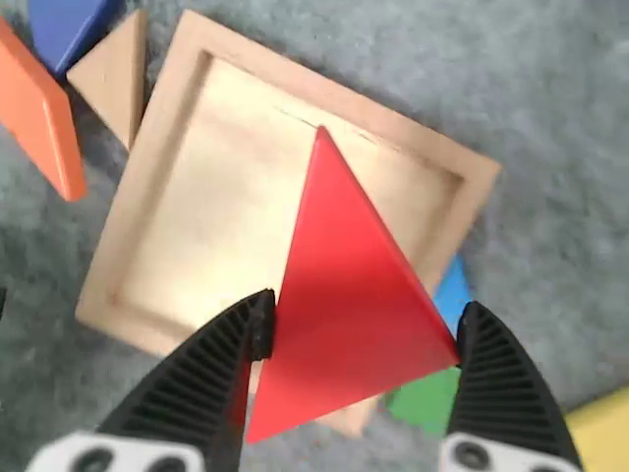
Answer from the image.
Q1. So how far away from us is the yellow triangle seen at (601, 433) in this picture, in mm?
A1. 184 millimeters.

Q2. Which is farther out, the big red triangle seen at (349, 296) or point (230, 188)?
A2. Point (230, 188).

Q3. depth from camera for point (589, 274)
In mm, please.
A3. 178 millimeters.

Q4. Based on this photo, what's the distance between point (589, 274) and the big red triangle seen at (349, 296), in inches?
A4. 4.8 inches.

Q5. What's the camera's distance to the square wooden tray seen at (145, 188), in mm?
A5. 172 millimeters.

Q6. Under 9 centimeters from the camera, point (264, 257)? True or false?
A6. False.

